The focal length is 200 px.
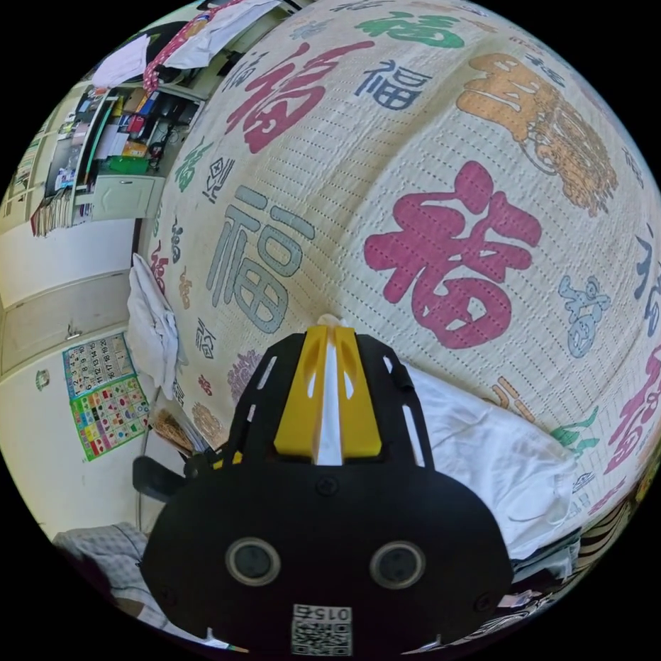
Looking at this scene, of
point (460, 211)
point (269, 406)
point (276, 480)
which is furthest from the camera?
point (460, 211)

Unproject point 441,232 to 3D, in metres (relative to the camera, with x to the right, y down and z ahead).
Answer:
(0.073, -0.064, 0.112)

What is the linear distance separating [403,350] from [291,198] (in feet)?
0.52

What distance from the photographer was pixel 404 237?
12.4 cm

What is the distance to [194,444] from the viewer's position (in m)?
0.89

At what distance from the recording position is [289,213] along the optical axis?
0.525 feet

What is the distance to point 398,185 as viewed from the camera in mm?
114

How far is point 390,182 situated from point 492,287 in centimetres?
10.0

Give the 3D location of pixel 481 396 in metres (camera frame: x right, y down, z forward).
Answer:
(0.116, 0.050, 0.123)

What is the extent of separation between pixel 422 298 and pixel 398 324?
0.085 feet

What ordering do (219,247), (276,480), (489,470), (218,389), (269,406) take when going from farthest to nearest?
(218,389)
(219,247)
(489,470)
(269,406)
(276,480)

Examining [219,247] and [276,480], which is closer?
[276,480]

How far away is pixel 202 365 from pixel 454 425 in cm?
37.1

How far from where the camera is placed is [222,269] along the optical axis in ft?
0.73

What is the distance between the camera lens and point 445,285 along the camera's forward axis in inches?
4.71

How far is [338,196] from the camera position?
0.14m

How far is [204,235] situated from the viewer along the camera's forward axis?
226 mm

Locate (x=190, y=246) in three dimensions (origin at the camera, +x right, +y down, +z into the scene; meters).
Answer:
(-0.215, -0.130, 0.250)

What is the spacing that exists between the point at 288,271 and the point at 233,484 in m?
0.17

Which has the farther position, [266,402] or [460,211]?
[460,211]

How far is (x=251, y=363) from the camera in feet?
0.77
